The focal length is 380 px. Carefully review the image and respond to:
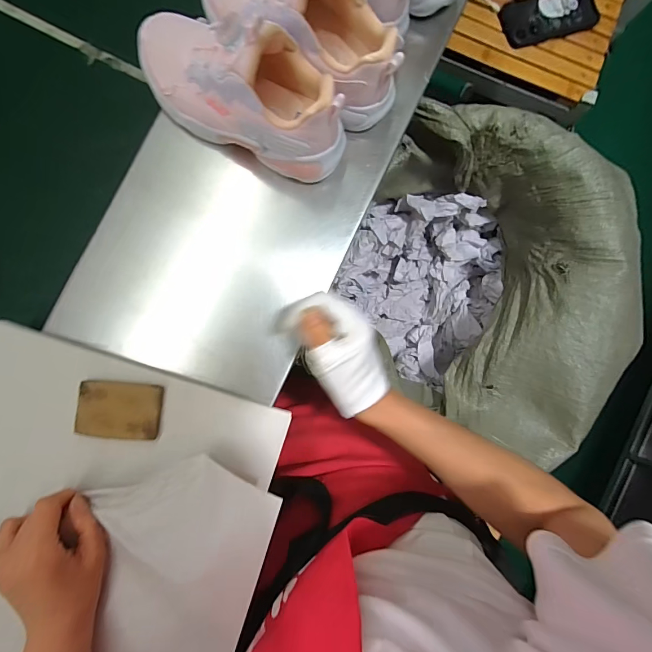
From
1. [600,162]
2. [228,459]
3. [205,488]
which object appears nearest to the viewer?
[205,488]

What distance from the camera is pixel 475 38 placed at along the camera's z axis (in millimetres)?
639

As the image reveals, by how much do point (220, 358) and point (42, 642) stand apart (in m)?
0.508

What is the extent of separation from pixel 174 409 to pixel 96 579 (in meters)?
0.151

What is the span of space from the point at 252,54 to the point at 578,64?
0.662 metres

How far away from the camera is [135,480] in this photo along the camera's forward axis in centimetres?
34.5

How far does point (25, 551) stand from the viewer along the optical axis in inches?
11.75

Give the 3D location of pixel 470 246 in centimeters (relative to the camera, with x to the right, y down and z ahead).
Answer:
(29.2, -16.2, 77.1)

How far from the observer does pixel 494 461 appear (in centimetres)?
34.7

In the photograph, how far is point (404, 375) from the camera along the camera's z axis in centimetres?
77.0

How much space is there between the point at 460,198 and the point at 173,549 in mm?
656

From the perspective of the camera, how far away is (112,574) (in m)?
0.344

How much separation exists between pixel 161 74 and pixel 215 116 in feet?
0.219

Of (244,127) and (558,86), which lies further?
(558,86)

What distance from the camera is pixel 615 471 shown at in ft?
3.496

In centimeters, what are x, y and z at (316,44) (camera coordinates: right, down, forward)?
(-0.8, -23.7, 31.3)

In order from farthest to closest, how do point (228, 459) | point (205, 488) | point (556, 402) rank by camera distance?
point (556, 402) → point (228, 459) → point (205, 488)

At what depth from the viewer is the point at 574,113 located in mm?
667

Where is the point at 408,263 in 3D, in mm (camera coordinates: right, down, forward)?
(174, -133, 798)

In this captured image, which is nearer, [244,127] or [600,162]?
[244,127]

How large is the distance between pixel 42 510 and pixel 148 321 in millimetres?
921

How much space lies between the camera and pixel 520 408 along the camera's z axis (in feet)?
2.105

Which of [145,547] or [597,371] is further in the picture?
[597,371]
